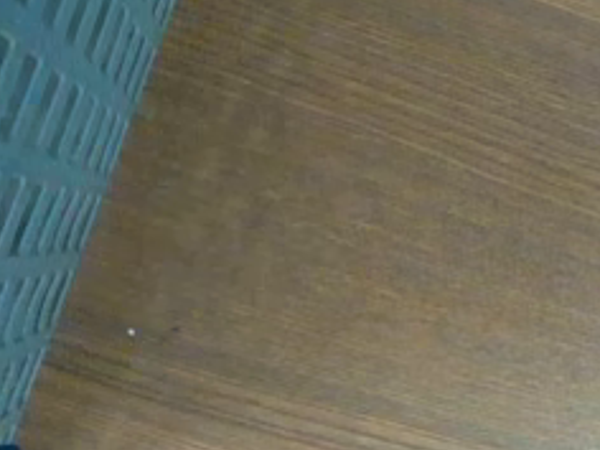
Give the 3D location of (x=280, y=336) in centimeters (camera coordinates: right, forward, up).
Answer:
(-0.8, 44.4, -5.8)

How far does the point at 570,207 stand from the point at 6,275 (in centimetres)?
27.7

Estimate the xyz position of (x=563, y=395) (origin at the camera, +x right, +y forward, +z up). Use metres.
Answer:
(0.141, 0.427, -0.091)

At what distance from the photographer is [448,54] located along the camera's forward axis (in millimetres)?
446

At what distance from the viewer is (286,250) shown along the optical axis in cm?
44.7

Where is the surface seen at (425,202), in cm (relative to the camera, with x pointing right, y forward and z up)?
(6.9, 44.1, 1.2)

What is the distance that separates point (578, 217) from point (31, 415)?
302 mm

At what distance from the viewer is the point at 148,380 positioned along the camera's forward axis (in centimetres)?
44.9

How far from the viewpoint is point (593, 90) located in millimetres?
437

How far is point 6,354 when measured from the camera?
356 millimetres

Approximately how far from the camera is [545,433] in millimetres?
427

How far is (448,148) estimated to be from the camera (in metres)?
0.44

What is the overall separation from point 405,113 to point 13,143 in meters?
0.23

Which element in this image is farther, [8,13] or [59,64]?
[59,64]

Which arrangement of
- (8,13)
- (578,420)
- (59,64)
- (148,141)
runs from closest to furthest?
(8,13) < (59,64) < (578,420) < (148,141)

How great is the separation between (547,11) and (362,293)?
7.37 inches

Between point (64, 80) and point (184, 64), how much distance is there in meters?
0.17

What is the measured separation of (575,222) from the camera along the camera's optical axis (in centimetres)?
43.3

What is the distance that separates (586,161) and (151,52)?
23.7 cm

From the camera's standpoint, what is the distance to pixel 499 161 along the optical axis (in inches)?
17.29

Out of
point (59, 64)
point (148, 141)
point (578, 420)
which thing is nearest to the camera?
point (59, 64)

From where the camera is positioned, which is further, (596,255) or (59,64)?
(596,255)

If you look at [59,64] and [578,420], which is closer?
[59,64]
